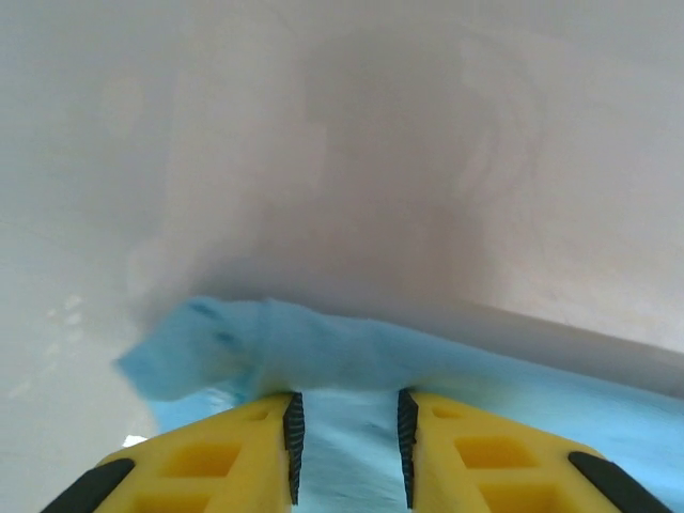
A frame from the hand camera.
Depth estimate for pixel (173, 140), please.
Roughly 0.082 m

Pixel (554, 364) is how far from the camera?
Roughly 0.092 m

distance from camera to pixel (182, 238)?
Roughly 0.089 m

